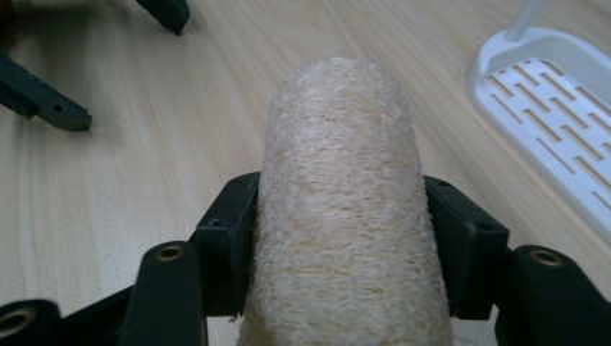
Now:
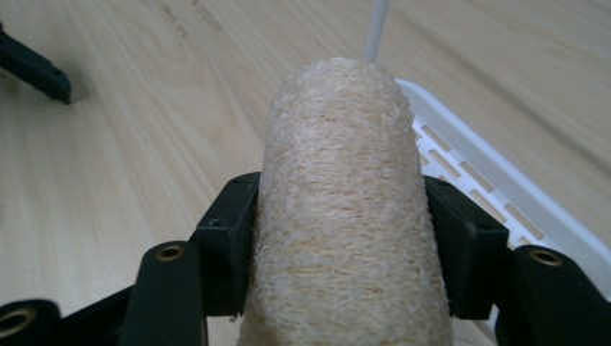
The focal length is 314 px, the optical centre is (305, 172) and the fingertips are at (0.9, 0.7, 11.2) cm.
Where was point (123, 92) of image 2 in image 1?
[234, 28]
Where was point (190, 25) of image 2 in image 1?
out of view
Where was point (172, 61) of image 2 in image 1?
[284, 1]
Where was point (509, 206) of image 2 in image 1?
out of view
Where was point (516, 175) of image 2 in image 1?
out of view
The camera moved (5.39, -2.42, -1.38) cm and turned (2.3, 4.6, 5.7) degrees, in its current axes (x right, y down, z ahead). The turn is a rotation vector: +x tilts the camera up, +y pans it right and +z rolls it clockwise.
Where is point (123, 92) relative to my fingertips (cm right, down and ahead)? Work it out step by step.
Match in image 1: (234, 28)
Lens distortion: small
With the camera's turn undone = (234, 28) rotated by (-2.3, -4.6, -5.7) degrees = (195, 49)
Disparity in x = 195 - 123 = 72 px
Pixels from centre = 195 - 305 = -110 px
Depth = (focal length * move right - pixels from centre * move ahead) / disparity = (314 * 5.39 - (-110) * (-1.38)) / 72 = (1692.46 - 151.8) / 72 = 1540.66 / 72 = 21.4 cm
Right of the camera = (x - centre x) * depth / focal length = (123 - 305) * 21.4 / 314 = -12.4 cm
Down from the camera = (y - centre y) * depth / focal length = (92 - 172) * 21.4 / 314 = -5.5 cm
Offset = (right, down, depth) - fingertips = (-12.4, -5.5, 21.4) - (0.9, 0.7, 11.2) = (-13.3, -6.2, 10.2) cm
Between the fingers? no
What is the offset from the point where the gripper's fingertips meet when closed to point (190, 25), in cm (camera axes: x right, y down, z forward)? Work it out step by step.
Match in image 1: out of view, so can't triangulate
Depth by eye: about 25.2 cm
Right of the camera = (x - centre x) * depth / focal length = (190 - 305) * 25.2 / 314 = -9.2 cm
Down from the camera = (y - centre y) * depth / focal length = (25 - 172) * 25.2 / 314 = -11.8 cm
Offset = (right, down, depth) - fingertips = (-9.2, -11.8, 25.2) - (0.9, 0.7, 11.2) = (-10.1, -12.5, 14.0) cm
Between the fingers? no
